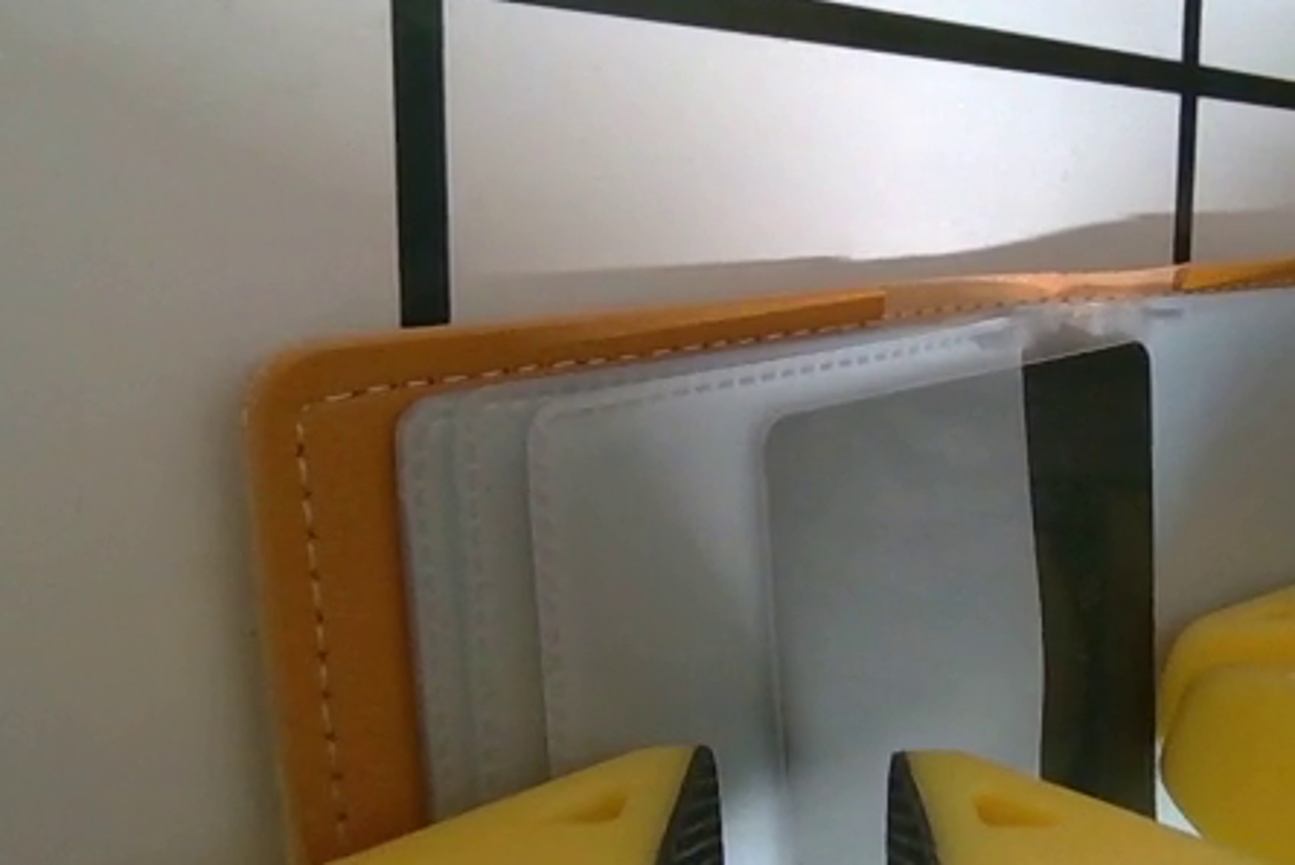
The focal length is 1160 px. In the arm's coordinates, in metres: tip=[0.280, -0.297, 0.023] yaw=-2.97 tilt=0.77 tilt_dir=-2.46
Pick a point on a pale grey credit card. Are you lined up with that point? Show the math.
Pale grey credit card: at (903, 583)
Going straight down, the gripper lands at: (749, 773)
Error right in the image ~ 0.018 m
Error up in the image ~ 0.013 m
Image right, in the arm's axes = (cos(yaw), sin(yaw)) = (cos(-2.97), sin(-2.97)) = (-0.985, -0.171)
Image up, in the arm's axes = (-sin(yaw), cos(yaw)) = (0.171, -0.985)
Move = error right * image right + error up * image up = 0.018 * (-0.985, -0.171) + 0.013 * (0.171, -0.985) = (-0.016, -0.016) m
Goal = tip + move = (0.280, -0.297) + (-0.016, -0.016) = (0.264, -0.313) m
Distance to move = sqrt((-0.016)**2 + (-0.016)**2) = 0.023 m
Lined up (within 0.02 m)? 0.023 >= 0.02, so no
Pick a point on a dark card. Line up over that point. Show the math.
Dark card: at (1086, 554)
Going straight down, the gripper lands at: (749, 773)
Error right in the image ~ 0.046 m
Error up in the image ~ 0.011 m
Image right, in the arm's axes = (cos(yaw), sin(yaw)) = (cos(-2.97), sin(-2.97)) = (-0.985, -0.171)
Image up, in the arm's axes = (-sin(yaw), cos(yaw)) = (0.171, -0.985)
Move = error right * image right + error up * image up = 0.046 * (-0.985, -0.171) + 0.011 * (0.171, -0.985) = (-0.043, -0.019) m
Goal = tip + move = (0.280, -0.297) + (-0.043, -0.019) = (0.237, -0.316) m
Distance to move = sqrt((-0.043)**2 + (-0.019)**2) = 0.047 m
Lined up already (within 0.02 m)? 0.047 >= 0.02, so no
